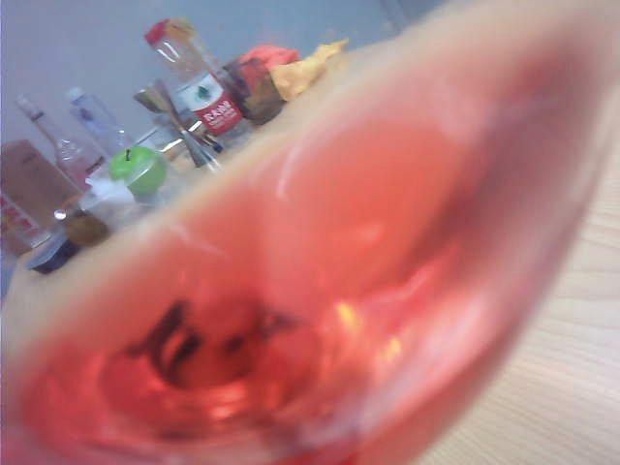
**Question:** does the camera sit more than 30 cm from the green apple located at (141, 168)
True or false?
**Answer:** true

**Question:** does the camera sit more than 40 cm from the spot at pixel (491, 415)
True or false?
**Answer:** false

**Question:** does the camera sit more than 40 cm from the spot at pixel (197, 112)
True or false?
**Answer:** true

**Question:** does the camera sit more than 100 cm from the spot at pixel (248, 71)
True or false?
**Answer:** false

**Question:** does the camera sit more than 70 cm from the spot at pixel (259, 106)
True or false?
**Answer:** true

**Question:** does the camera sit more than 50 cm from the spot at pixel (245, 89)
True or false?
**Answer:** true

